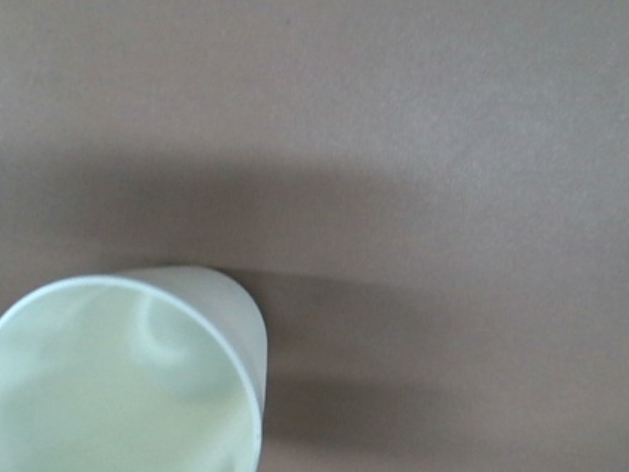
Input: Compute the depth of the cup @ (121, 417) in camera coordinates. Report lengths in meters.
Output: Approximately 0.192 m.
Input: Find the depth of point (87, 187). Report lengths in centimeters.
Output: 21.7 cm or so.
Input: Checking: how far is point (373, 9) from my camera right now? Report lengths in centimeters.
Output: Looks like 20.3 cm.
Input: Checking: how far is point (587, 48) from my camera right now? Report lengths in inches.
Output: I'd say 7.9 in.
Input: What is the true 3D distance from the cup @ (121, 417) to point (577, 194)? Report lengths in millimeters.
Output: About 172 mm.
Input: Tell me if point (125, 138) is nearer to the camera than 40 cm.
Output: Yes
